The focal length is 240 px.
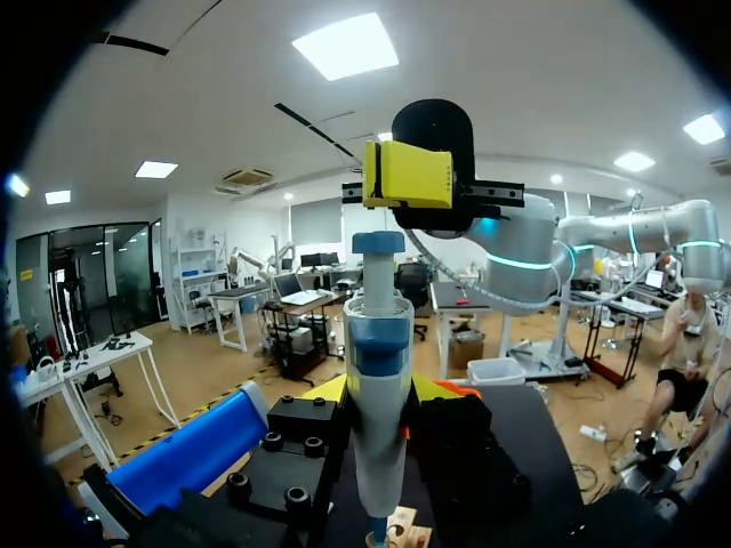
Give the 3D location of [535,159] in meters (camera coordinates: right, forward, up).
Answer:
(2.477, 2.825, 1.980)

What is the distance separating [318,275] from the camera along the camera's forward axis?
5.45 metres

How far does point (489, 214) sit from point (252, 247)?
5928 millimetres

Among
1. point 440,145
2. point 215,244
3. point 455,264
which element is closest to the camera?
point 440,145

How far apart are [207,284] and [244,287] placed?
139.4cm

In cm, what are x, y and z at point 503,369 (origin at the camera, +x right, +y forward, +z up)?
(102.0, 169.2, -68.2)

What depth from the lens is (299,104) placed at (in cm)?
171.7

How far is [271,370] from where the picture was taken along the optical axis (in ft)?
7.55

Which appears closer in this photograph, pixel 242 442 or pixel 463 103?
pixel 242 442

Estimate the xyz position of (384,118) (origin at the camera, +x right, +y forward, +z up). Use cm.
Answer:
(7.8, 217.1, 181.0)

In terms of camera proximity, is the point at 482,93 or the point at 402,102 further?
the point at 402,102

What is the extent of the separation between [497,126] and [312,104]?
204.2 centimetres

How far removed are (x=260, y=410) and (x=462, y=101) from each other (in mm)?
2614

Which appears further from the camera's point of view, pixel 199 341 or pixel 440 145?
pixel 199 341

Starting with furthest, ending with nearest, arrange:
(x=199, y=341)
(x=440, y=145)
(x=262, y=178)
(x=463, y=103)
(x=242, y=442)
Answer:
(x=262, y=178) → (x=199, y=341) → (x=463, y=103) → (x=242, y=442) → (x=440, y=145)

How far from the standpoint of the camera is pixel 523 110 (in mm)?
1637

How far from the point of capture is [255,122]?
1854 millimetres

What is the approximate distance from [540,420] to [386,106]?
2598 millimetres

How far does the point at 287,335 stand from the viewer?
2163 mm

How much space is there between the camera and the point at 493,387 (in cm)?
65.2

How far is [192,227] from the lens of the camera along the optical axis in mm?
3582

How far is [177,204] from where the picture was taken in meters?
3.20

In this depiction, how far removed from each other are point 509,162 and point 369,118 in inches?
91.04
